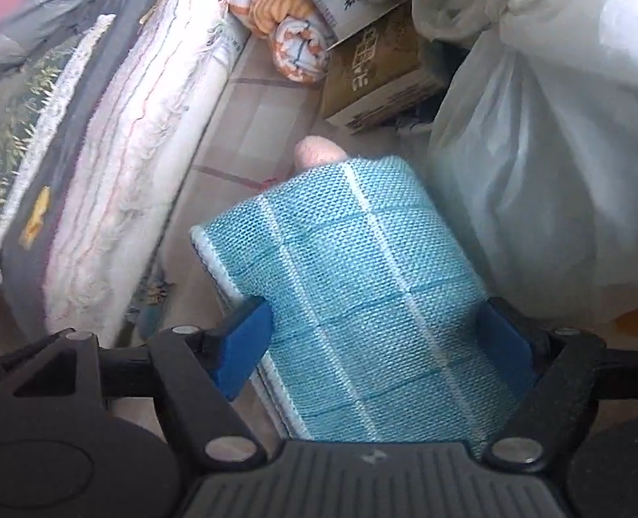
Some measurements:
Is the folded blue cloth near (368, 298) more distant from the camera than 300 millimetres? Yes or no?
No
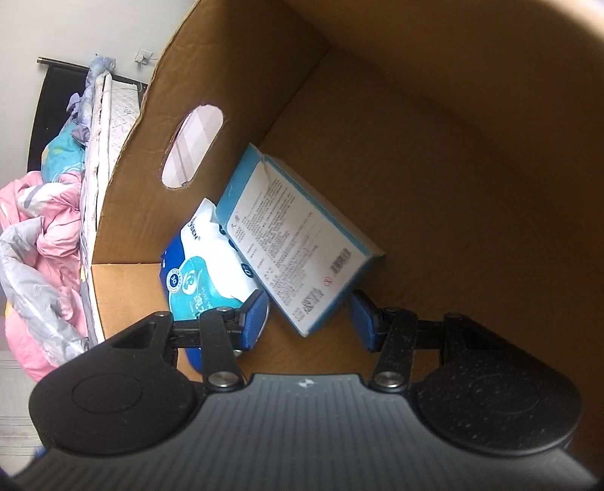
Is pixel (195, 257) more distant from the camera than 330 millimetres? Yes or no?
No
